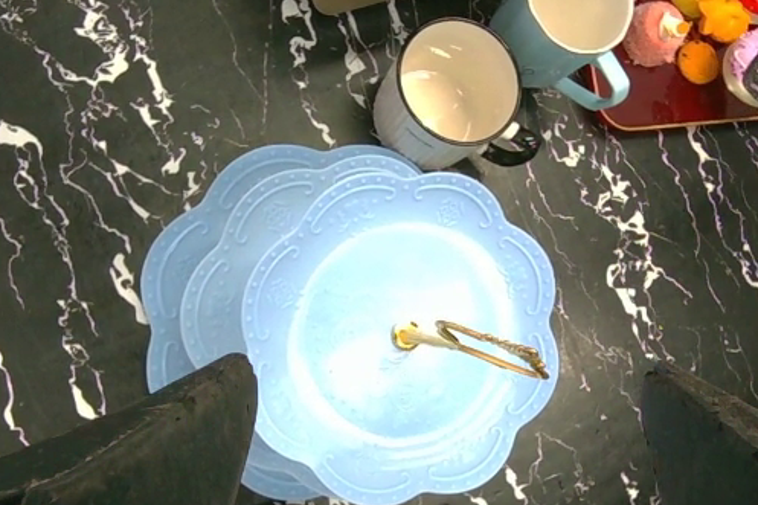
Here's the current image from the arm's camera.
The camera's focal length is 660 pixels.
Input: In a horizontally flipped copy of this photo, is the white mug at (x=447, y=101) to the left or right of the light-blue mug at (x=565, y=14)?
Output: right
Input: If the white mug at (x=447, y=101) shifted slightly right in the frame, would the horizontal distance between the white mug at (x=447, y=101) and the light-blue mug at (x=565, y=14) shrink?
Output: yes
Input: A curtain is raised over the photo from its bottom edge. Which of the light-blue mug at (x=565, y=14) or the white mug at (x=447, y=101) gets covered first?
Output: the white mug
